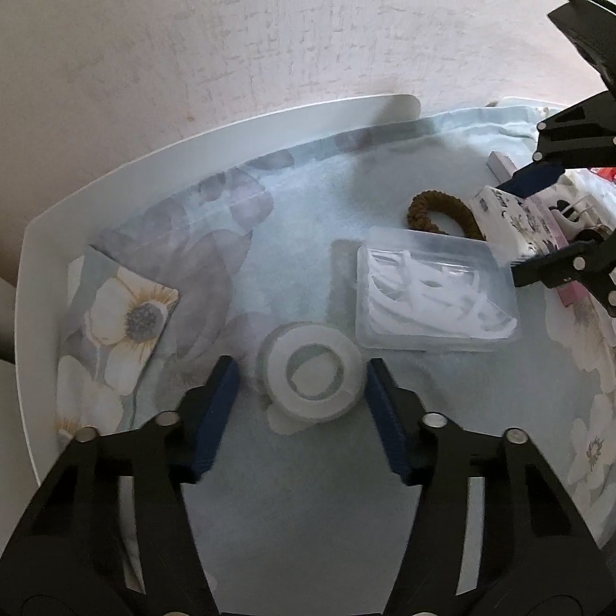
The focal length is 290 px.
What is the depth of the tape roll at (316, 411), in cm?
13.3
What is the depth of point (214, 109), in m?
0.14
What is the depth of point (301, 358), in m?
0.13
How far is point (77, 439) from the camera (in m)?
0.06
